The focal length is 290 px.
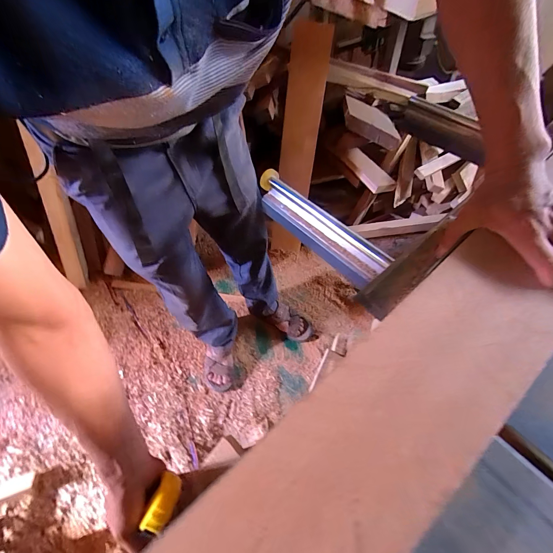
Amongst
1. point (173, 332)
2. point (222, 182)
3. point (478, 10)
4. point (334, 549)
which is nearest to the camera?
point (334, 549)

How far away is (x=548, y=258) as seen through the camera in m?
0.29

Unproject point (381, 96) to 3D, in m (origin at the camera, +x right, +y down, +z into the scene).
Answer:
(0.438, -0.750, 1.223)

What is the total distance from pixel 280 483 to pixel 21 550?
1.01m

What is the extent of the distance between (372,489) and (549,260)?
272 mm

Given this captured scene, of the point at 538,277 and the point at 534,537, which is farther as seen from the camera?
the point at 538,277

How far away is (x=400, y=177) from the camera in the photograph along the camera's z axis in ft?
3.97

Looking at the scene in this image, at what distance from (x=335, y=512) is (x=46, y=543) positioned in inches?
40.07

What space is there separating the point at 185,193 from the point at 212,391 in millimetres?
693

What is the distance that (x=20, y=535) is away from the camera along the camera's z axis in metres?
0.77

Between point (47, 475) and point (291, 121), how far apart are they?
135.0cm

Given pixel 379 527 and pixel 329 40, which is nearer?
pixel 379 527

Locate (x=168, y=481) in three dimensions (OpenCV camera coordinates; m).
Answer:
(-0.151, 0.288, 0.412)

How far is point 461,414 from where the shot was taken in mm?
234

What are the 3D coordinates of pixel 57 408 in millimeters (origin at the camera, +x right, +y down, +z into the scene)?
(-240, 145, 322)

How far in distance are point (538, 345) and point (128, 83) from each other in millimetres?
418

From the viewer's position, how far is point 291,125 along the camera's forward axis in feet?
3.42

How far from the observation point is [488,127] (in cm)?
33.9

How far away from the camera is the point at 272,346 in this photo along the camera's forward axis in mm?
1065

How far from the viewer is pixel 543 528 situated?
22.8 centimetres

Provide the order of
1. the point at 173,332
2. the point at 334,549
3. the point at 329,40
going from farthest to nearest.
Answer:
1. the point at 173,332
2. the point at 329,40
3. the point at 334,549

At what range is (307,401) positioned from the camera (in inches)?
9.74

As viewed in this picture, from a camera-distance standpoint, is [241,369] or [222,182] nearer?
[222,182]
